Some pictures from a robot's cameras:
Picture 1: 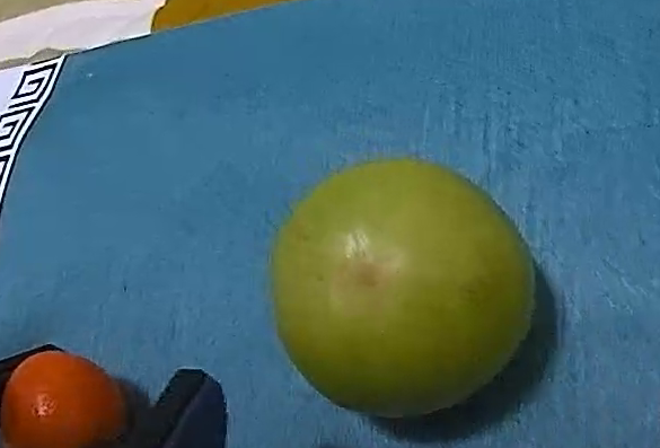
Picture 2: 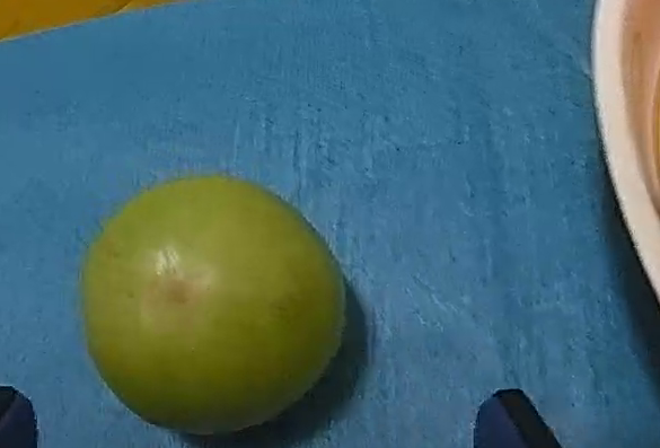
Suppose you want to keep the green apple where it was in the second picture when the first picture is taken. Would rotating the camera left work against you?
yes
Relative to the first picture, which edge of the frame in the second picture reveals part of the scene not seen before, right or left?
right
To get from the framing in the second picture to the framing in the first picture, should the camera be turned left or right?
left
